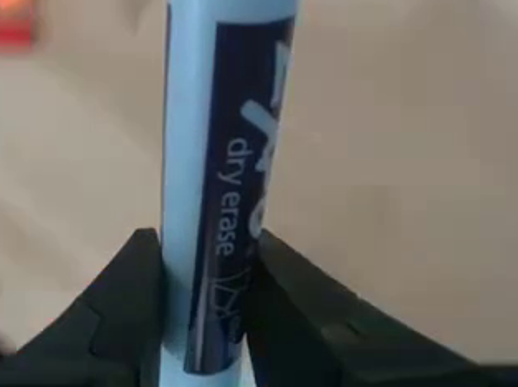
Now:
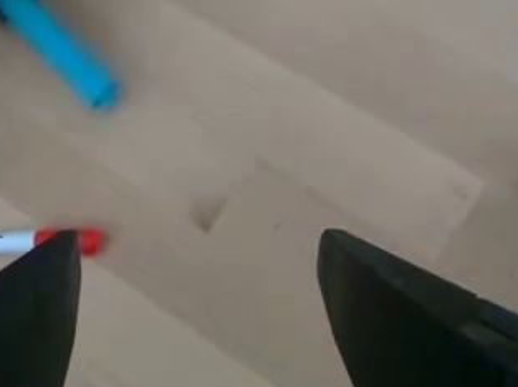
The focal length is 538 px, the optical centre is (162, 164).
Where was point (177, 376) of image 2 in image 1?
[113, 162]
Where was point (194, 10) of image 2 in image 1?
out of view
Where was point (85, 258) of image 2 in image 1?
[20, 48]
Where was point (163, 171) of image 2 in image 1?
out of view
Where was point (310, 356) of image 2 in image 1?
hidden
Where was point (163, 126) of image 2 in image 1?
out of view
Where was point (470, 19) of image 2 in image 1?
out of view
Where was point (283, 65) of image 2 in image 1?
out of view
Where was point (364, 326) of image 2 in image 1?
on the gripper
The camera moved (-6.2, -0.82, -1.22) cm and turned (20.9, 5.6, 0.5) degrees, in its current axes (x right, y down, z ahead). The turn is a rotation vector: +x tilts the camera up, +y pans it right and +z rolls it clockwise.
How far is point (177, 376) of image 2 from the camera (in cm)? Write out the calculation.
In image 1: (113, 162)
Lens distortion: small
Corrected for the turn = (113, 162) rotated by (-20.9, -5.6, -0.5) degrees = (54, 370)
Shift in x = 54 - 177 = -123 px
Pixels from centre = 54 - 162 = -108 px
Depth = (focal length × move right - pixels from centre × move ahead) / shift = (538 × (-6.2) - (-108) × (-1.22)) / (-123) = (-3335.6 - 131.76) / (-123) = -3467.36 / (-123) = 28.2 cm
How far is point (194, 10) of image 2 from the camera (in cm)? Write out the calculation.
In image 1: out of view, so can't triangulate
Depth ≈ 28.6 cm
